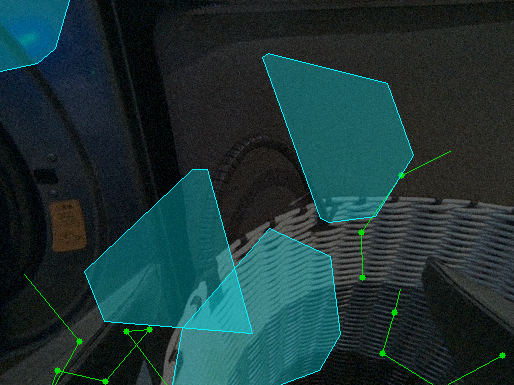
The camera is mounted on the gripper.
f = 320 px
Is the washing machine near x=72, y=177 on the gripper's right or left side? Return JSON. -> {"answer": "left"}
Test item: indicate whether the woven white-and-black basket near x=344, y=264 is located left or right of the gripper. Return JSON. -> {"answer": "right"}
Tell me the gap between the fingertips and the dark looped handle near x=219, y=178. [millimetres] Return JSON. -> {"answer_mm": 124}
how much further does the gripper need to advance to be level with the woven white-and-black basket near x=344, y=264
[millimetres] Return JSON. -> {"answer_mm": 189}
